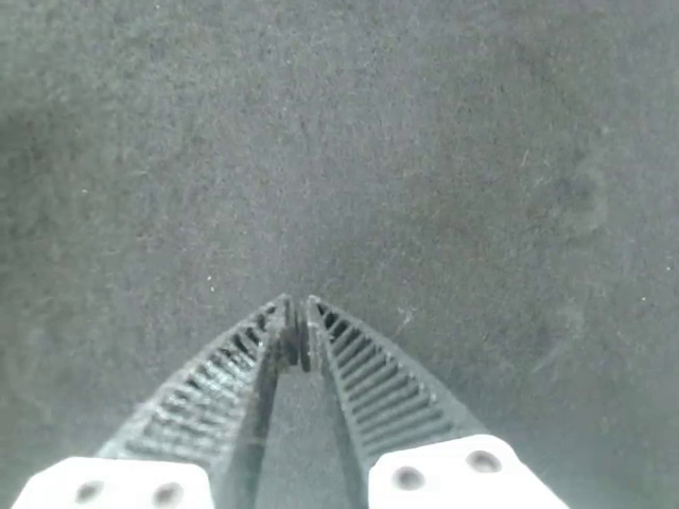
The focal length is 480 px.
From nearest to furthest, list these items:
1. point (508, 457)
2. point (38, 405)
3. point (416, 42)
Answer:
point (508, 457), point (38, 405), point (416, 42)

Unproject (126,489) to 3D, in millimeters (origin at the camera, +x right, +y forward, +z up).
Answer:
(-30, 71, -36)

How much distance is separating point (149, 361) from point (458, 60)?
5.07 inches

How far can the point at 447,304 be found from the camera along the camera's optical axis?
14.9 centimetres

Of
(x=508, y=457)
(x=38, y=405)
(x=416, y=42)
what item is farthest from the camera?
(x=416, y=42)

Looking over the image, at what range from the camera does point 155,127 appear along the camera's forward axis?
136 millimetres

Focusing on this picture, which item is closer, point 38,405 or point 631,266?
point 38,405

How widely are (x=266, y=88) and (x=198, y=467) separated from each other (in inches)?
4.11

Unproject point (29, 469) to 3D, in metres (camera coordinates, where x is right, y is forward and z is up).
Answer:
(-0.081, 0.128, -0.059)

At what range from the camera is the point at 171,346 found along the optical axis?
0.135 meters

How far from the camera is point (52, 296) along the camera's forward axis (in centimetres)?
13.1

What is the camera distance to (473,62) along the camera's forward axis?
0.500 ft

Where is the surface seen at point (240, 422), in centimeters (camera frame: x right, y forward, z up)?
(-1.6, 8.5, -3.1)

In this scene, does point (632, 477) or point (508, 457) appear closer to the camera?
point (508, 457)

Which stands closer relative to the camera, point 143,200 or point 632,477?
point 143,200

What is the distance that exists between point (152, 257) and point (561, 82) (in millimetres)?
139

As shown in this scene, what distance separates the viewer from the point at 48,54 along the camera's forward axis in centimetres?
13.2

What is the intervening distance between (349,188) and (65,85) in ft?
0.274

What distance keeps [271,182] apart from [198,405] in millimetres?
71

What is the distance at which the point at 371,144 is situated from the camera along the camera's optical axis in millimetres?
146

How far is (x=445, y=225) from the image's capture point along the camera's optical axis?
15.0 centimetres

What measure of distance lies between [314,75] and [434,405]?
10.0cm

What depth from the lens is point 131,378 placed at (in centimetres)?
13.3
